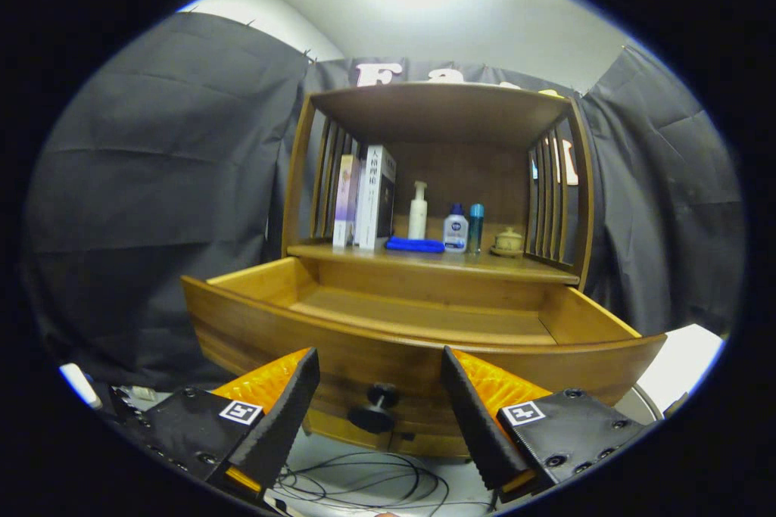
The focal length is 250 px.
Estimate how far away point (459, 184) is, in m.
0.682
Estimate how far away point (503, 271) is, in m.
0.362
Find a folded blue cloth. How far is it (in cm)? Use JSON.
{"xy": [415, 244], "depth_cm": 55.7}
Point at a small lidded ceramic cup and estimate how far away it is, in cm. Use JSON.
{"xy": [508, 241], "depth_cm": 56.1}
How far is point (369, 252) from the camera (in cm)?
47.9
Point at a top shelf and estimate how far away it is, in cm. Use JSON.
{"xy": [441, 104], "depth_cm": 44.0}
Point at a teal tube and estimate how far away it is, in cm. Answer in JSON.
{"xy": [475, 228], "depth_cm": 59.0}
